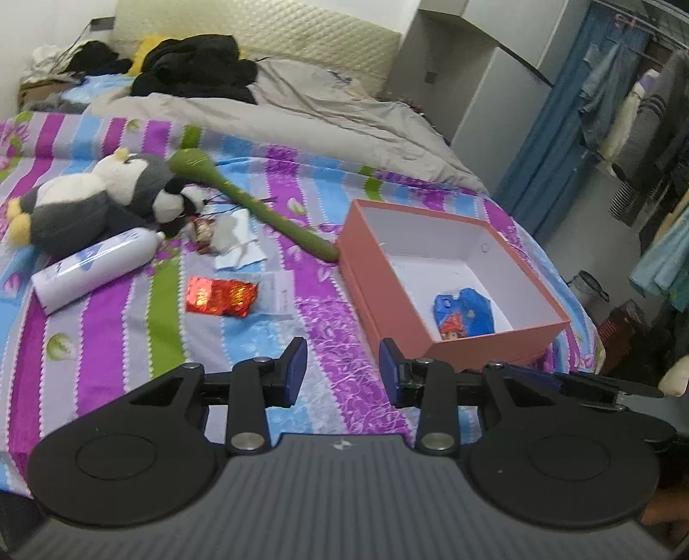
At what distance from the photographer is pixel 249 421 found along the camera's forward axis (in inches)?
2.59

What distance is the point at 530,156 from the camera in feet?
7.398

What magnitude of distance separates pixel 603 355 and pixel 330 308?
867mm

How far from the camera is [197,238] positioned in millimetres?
491

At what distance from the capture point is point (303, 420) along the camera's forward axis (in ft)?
1.135

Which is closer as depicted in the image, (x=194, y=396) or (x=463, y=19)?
(x=194, y=396)

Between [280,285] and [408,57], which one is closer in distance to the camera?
[280,285]

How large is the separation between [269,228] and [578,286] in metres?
2.210

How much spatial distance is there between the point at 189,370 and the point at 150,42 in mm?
2005

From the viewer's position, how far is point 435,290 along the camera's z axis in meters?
0.630

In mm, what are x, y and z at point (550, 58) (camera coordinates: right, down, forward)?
(1547, -1585, 1633)

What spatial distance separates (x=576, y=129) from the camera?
1.771 m

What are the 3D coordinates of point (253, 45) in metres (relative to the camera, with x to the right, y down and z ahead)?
(-0.550, -1.367, 1.558)

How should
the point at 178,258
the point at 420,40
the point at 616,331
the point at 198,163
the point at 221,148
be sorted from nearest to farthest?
the point at 178,258
the point at 198,163
the point at 221,148
the point at 616,331
the point at 420,40

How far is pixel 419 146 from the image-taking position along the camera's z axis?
1.159m

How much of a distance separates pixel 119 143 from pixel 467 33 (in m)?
2.248

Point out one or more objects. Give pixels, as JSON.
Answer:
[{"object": "rack", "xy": [650, 29]}]

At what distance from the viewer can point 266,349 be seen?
0.413 metres
